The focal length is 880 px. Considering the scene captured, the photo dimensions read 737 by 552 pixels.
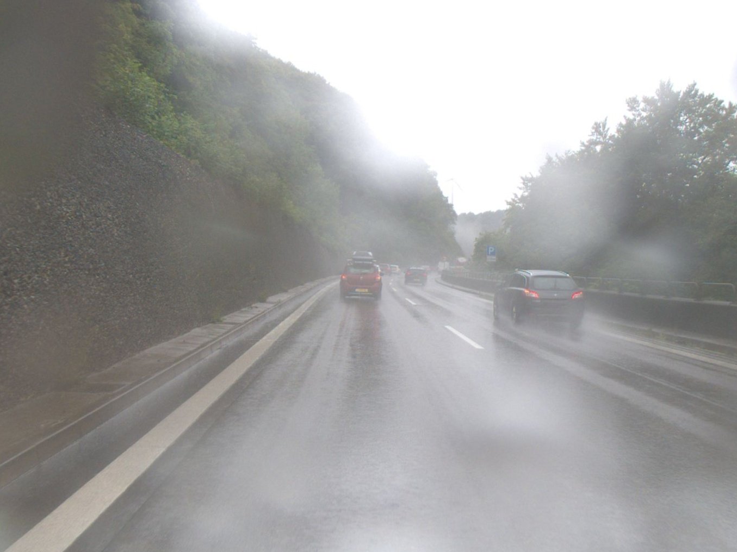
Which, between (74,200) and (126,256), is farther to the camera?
(126,256)

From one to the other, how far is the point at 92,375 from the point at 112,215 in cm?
402

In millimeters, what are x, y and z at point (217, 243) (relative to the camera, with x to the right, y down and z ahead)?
(-3902, -805, 22891)

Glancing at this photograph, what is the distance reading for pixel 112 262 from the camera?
12537 millimetres

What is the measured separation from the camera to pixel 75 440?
24.3ft

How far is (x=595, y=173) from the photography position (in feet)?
216

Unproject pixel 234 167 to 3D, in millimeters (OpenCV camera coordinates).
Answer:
(-4517, -3509, 29652)

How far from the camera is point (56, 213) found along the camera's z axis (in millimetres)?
10697

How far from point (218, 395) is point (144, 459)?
3.27 m

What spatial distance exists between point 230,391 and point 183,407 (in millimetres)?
1202

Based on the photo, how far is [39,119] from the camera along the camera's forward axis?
36.9ft

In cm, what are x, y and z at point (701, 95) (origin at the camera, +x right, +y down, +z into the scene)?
(2476, -1279, 6440)

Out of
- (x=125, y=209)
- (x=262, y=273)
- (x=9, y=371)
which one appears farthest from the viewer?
(x=262, y=273)

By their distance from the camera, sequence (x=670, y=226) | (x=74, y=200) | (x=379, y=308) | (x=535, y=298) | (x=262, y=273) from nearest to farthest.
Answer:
(x=74, y=200) < (x=535, y=298) < (x=262, y=273) < (x=379, y=308) < (x=670, y=226)

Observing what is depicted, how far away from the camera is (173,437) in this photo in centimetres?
779

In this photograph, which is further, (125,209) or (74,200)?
(125,209)

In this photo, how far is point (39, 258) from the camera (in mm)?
9848

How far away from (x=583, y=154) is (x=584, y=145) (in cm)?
83

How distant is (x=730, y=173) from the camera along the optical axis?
5446 centimetres

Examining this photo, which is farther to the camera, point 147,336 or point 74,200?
point 147,336

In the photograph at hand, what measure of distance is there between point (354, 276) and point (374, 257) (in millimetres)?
1100

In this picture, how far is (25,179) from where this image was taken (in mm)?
9916

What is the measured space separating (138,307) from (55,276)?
3.23 meters
